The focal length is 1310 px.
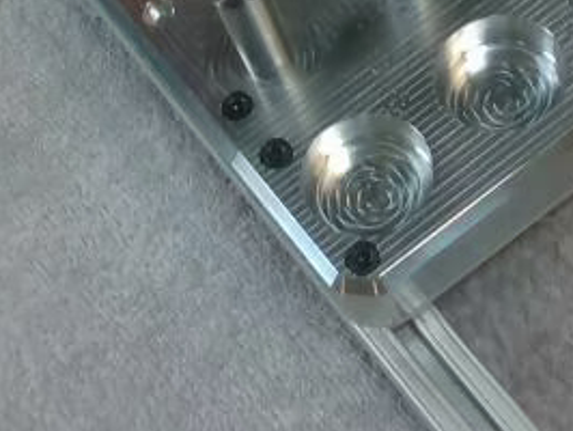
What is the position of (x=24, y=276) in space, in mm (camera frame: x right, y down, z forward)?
(-93, 22, 473)

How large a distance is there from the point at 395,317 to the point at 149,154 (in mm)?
127

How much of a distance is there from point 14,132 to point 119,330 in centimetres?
9.5

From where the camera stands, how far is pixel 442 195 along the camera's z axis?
39.0 centimetres

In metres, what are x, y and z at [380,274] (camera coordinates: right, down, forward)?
(0.027, 0.017, 0.384)

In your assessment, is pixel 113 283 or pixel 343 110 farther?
pixel 113 283

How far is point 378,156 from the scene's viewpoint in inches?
15.70

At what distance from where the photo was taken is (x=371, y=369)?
0.431m

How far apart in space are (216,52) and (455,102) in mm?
81

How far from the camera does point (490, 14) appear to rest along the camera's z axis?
1.344 ft

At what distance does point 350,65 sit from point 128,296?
0.384 ft

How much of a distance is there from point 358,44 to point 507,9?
0.048 metres

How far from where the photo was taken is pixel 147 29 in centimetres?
43.8

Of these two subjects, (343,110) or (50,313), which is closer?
(343,110)

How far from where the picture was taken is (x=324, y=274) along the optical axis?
0.391 meters

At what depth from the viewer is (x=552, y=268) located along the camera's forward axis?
430mm

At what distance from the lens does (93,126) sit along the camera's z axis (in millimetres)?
493

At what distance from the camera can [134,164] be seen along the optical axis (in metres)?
0.482

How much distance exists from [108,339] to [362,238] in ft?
0.371

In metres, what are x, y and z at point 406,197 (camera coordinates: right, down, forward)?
(0.036, -0.005, 0.392)
